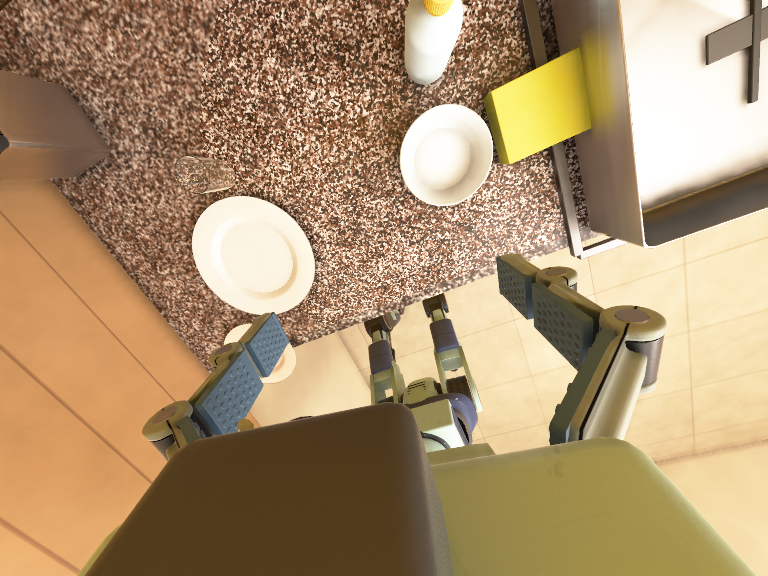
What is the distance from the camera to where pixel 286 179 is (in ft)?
1.74

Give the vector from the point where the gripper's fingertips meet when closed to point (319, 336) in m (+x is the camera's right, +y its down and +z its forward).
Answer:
(-0.157, 0.108, 0.493)

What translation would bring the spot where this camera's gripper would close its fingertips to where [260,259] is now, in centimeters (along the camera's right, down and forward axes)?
(-26.7, -7.0, 42.0)

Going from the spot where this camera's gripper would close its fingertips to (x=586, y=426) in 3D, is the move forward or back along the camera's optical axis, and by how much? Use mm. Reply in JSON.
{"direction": "back", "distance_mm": 109}

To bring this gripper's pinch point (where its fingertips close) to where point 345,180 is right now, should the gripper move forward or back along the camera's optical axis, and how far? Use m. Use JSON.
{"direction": "forward", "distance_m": 0.352}

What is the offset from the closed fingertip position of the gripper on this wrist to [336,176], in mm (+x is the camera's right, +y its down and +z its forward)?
(-91, -220, 350)

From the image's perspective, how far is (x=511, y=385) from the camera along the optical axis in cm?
184.4

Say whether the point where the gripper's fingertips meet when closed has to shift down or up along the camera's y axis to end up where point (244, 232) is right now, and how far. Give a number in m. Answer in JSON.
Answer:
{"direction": "up", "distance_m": 0.124}

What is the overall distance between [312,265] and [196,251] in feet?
0.81

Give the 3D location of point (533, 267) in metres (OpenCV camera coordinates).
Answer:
(0.074, -0.010, 0.136)

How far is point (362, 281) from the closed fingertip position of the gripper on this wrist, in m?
0.43

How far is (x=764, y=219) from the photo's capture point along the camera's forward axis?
1.36m

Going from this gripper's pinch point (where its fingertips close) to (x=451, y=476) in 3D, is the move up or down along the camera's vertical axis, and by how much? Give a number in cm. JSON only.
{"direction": "down", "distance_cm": 2.1}

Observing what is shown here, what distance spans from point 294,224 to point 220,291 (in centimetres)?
24.1

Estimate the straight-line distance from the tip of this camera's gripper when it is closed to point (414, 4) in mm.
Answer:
357

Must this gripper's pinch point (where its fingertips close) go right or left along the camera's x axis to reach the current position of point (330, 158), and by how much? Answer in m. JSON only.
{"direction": "left", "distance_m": 0.100}

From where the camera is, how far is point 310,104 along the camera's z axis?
479mm

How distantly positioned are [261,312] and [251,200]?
0.25 metres

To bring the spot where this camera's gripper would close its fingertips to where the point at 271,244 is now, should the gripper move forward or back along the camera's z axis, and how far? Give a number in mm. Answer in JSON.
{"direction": "forward", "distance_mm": 405}

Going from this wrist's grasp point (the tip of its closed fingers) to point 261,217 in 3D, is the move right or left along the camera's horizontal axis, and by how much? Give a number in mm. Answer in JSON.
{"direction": "left", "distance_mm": 244}
